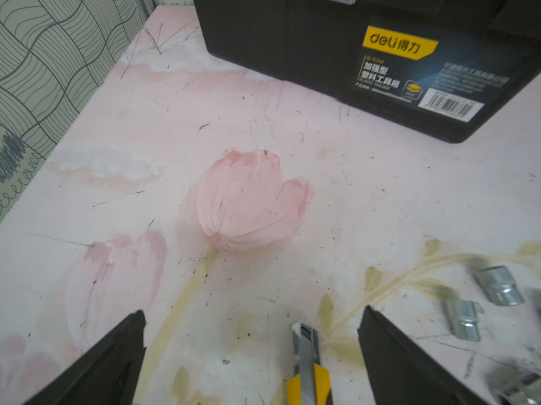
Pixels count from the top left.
Query: Required end-effector translation to the yellow utility knife at (309,384) in cm?
Result: right: 3.4; down: 7.3; forward: 1.4
